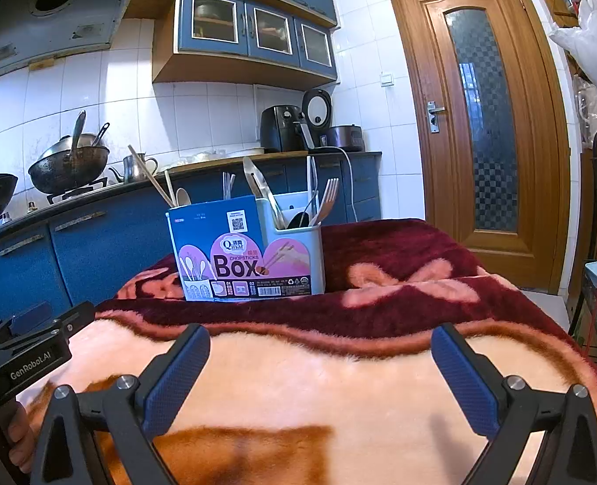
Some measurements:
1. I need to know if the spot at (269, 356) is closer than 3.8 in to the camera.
No.
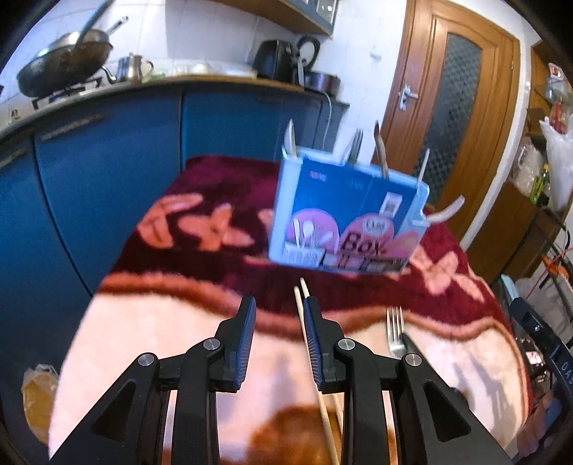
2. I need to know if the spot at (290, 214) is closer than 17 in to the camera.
Yes.
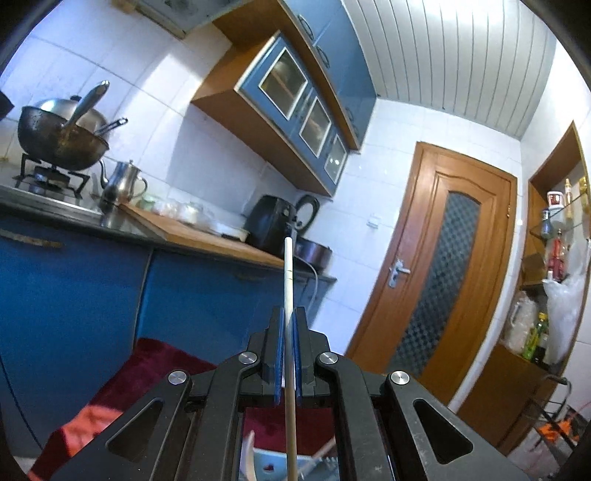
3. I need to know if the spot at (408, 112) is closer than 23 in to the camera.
No.
